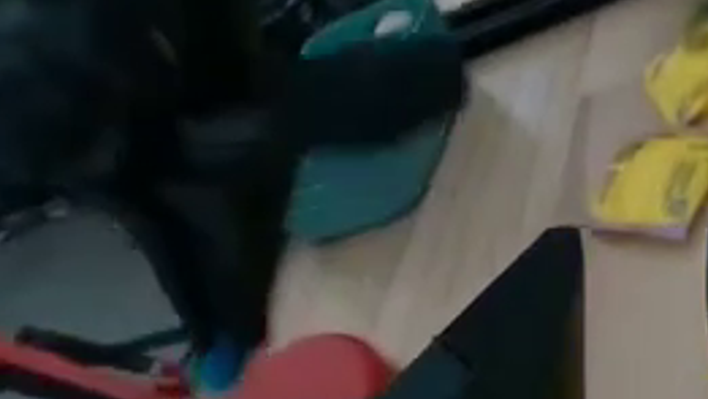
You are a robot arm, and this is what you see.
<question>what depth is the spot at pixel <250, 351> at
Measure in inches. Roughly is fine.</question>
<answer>Looks like 13 in.</answer>
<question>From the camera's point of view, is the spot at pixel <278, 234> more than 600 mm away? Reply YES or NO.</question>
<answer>NO</answer>
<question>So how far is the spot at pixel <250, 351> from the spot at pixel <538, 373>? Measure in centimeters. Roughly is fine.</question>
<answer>Close to 27 cm.</answer>
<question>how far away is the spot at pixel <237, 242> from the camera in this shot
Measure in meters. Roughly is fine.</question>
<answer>About 0.30 m.</answer>
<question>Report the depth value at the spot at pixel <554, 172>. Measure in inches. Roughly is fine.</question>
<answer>Approximately 21 in.</answer>
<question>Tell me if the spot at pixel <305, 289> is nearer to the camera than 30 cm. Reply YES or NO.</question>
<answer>NO</answer>
